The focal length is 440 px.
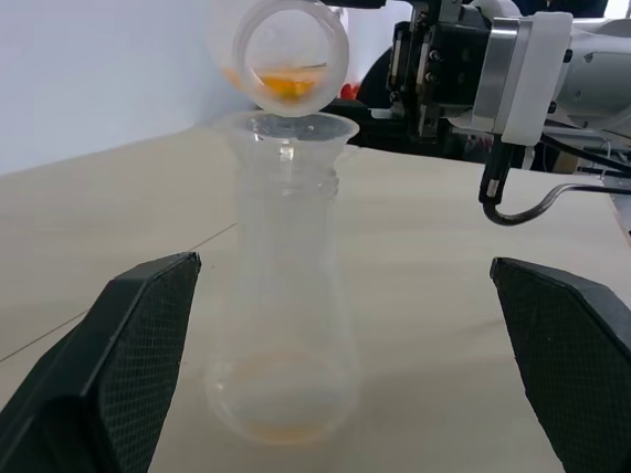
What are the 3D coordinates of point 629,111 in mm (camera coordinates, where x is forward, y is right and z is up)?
(236, 173, 69)

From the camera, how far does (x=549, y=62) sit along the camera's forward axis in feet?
0.644

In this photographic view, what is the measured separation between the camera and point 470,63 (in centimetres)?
21.1

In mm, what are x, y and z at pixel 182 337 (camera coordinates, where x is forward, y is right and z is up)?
(91, -28, -21)

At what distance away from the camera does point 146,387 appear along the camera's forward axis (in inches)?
2.75

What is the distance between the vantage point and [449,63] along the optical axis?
21.3cm

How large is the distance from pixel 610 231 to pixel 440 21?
1.483ft

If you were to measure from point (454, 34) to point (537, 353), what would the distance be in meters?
0.175

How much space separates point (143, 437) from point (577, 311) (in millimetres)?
74

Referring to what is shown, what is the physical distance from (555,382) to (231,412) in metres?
0.206

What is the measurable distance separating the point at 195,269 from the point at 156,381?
3.1 centimetres

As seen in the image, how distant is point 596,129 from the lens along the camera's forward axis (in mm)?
247

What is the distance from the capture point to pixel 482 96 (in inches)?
8.27

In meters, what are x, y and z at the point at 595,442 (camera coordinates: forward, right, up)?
(0.065, 0.043, -0.032)

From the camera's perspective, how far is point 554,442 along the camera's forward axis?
76mm

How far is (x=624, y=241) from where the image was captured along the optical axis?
1.663ft

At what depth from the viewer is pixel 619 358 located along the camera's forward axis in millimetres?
62
